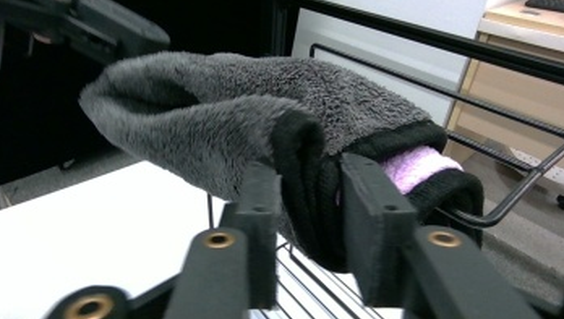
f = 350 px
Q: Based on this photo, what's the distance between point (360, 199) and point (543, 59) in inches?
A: 39.3
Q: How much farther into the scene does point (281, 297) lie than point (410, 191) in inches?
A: 11.4
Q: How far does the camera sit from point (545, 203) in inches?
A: 59.7
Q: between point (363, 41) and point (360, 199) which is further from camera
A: point (363, 41)
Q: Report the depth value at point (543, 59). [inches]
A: 32.9
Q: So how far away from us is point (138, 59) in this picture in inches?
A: 6.5
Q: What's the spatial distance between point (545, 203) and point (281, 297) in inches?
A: 62.9
